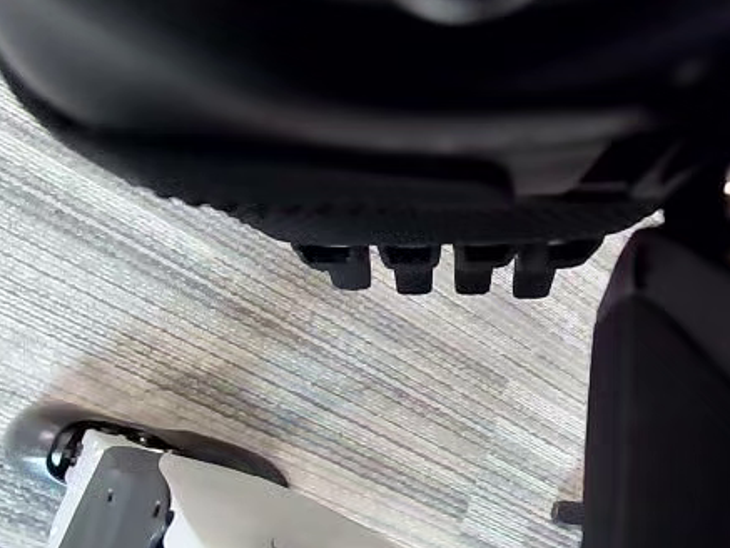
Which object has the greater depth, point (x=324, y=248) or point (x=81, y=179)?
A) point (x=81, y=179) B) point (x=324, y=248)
A
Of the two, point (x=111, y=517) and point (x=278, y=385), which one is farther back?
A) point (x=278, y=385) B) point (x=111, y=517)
A
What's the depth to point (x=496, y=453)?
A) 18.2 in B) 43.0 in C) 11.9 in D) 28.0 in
A
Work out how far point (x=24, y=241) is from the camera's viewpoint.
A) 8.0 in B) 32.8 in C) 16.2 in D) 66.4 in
C
